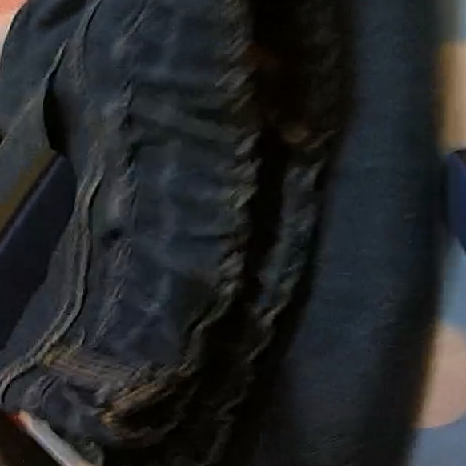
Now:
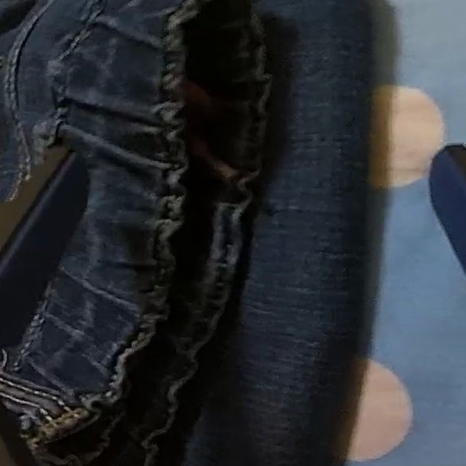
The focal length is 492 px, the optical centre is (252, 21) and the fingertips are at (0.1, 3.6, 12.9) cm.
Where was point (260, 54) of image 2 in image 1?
[324, 16]
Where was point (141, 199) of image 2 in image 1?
[212, 171]
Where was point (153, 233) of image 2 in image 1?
[227, 203]
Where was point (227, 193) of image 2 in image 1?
[297, 158]
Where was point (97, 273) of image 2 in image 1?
[171, 247]
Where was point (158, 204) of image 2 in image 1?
[228, 175]
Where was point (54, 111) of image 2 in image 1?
[122, 91]
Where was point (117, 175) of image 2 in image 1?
[188, 148]
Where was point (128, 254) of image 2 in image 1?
[201, 226]
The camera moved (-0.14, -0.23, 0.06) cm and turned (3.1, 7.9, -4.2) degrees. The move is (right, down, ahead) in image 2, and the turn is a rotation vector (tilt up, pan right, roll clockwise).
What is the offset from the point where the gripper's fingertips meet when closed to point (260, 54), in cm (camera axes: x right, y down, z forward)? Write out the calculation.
In image 1: (324, 16)
Lens distortion: small
With the camera's turn undone = (324, 16) rotated by (-3.1, -7.9, 4.2) degrees = (255, 45)
Shift in y = 45 - 54 = -9 px, too small to triangulate
Depth by eye ≈ 13.9 cm
Right of the camera = (x - centre x) × depth / focal length = (260 - 252) × 13.9 / 492 = 0.2 cm
Down from the camera = (y - centre y) × depth / focal length = (54 - 21) × 13.9 / 492 = 0.9 cm
Offset = (right, down, depth) - fingertips = (0.2, 0.9, 13.9) - (0.1, 3.6, 12.9) = (0.1, -2.7, 1.0) cm
Between the fingers? no
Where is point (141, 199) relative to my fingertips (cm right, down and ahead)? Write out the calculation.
In image 1: (212, 171)
Lens distortion: too large to triangulate
Depth by eye ≈ 12.7 cm
Right of the camera ≈ -3.1 cm
Down from the camera ≈ 4.9 cm
Offset = (right, down, depth) - fingertips = (-3.1, 4.9, 12.7) - (0.1, 3.6, 12.9) = (-3.2, 1.3, -0.2) cm
Between the fingers? maybe
